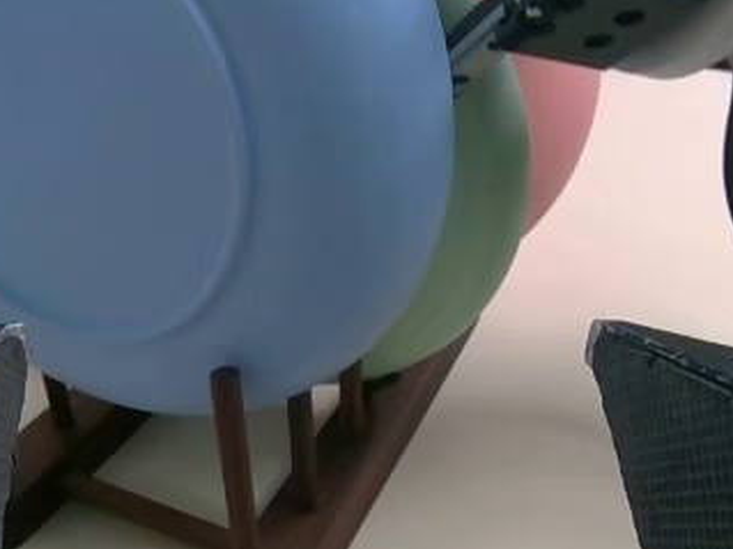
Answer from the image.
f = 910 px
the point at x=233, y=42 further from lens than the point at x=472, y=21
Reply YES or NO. NO.
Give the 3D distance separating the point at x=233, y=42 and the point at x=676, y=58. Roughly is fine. It's about 4 inches.
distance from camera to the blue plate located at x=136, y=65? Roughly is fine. It's about 7 inches away.
